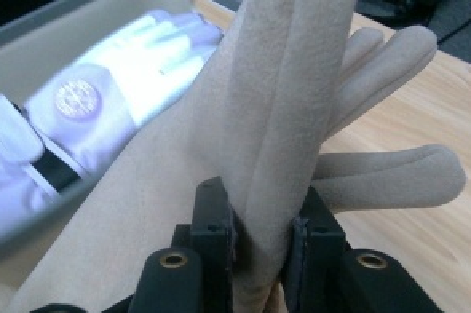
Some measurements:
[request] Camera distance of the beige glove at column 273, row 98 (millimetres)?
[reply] Approx. 75 millimetres
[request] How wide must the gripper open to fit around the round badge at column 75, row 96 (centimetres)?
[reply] Approx. 2.8 centimetres
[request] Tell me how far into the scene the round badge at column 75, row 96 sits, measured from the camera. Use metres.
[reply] Approx. 0.222 metres
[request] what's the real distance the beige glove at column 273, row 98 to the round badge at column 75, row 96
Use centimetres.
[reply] Approx. 18.4 centimetres
